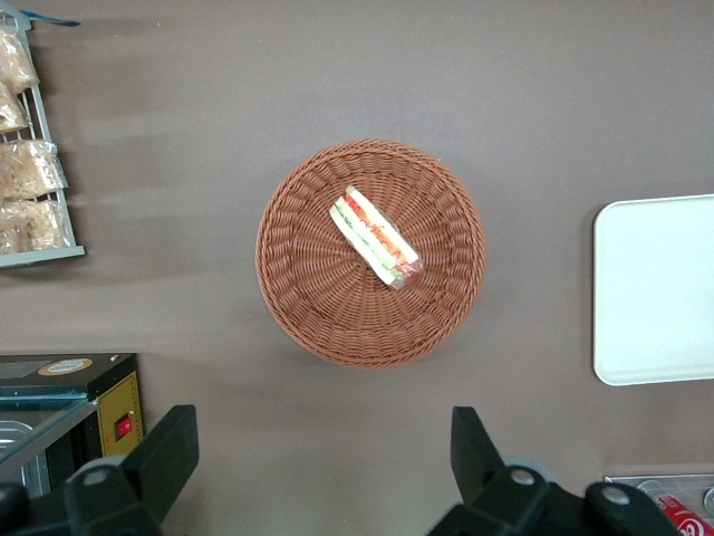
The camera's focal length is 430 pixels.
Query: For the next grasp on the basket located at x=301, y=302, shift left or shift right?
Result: left
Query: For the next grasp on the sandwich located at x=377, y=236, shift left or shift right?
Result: right
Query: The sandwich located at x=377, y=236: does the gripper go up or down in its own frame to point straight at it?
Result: up
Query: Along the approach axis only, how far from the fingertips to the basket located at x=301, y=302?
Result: about 0.432 metres
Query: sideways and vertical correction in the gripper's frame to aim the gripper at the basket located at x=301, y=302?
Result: left by 0.066 metres / down by 0.059 metres
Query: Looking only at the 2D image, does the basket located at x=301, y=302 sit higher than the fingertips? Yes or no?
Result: yes
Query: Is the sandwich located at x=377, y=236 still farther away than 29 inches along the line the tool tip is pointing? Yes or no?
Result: no
